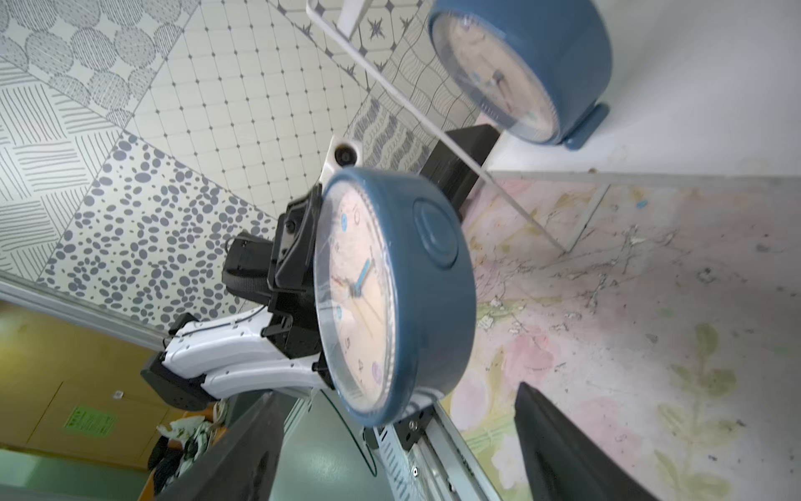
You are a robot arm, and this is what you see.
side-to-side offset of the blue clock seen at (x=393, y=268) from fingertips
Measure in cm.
0.2 centimetres to the left
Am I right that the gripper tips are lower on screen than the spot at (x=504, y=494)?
no
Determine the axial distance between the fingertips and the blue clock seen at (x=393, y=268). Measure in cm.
2.4 centimetres
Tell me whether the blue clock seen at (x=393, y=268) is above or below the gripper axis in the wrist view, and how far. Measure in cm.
3.6 centimetres up
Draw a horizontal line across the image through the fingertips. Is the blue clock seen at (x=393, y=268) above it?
yes
